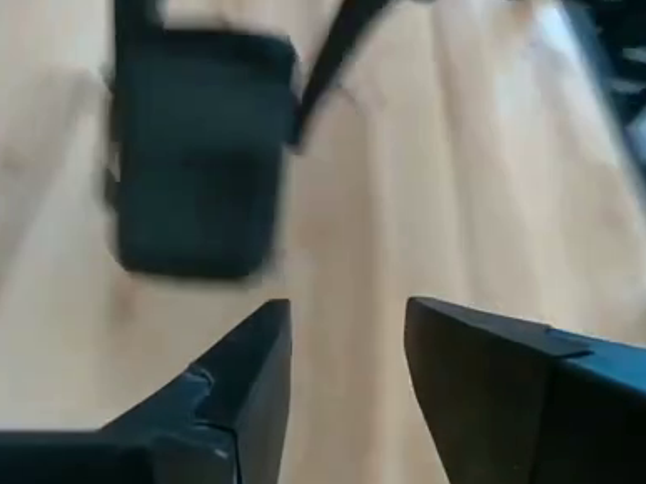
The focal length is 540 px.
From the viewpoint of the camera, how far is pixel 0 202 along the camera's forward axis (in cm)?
24.9

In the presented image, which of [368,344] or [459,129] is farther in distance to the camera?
[459,129]

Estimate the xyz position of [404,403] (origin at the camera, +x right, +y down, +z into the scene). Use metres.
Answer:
(0.037, 0.073, 0.248)

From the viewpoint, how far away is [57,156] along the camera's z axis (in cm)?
27.2

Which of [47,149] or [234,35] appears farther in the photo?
[47,149]

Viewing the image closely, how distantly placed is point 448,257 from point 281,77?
17.9 cm

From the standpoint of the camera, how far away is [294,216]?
0.957ft

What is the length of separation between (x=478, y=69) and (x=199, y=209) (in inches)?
13.52

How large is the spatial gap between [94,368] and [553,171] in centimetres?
31.2

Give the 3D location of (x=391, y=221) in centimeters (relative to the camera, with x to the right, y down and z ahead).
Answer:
(3.9, -1.2, 30.8)

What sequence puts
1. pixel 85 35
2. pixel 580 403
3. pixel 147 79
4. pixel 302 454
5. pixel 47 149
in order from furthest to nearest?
pixel 85 35 → pixel 47 149 → pixel 302 454 → pixel 147 79 → pixel 580 403

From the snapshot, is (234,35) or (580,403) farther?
(234,35)

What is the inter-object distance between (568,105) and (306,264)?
0.908 ft

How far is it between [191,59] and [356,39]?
0.05 metres

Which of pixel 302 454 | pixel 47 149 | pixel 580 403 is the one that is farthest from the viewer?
pixel 47 149

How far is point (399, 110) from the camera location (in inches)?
14.44

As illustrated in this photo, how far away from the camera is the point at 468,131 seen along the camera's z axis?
375mm

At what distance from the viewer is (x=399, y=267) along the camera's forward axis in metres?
0.29

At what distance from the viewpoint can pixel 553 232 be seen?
0.34 metres

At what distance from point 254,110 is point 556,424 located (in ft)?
0.36

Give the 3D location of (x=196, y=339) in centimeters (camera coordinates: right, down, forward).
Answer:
(-5.6, 4.3, 23.8)

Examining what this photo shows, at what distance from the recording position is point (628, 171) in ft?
1.30

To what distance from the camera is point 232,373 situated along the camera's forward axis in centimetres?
7.2
